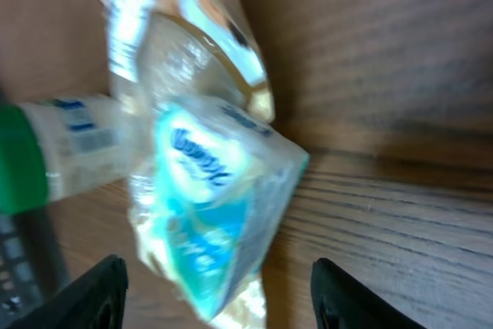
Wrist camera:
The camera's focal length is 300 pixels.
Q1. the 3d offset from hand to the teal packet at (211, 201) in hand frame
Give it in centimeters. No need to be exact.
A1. left 0 centimetres; up 2 centimetres; forward 1 centimetre

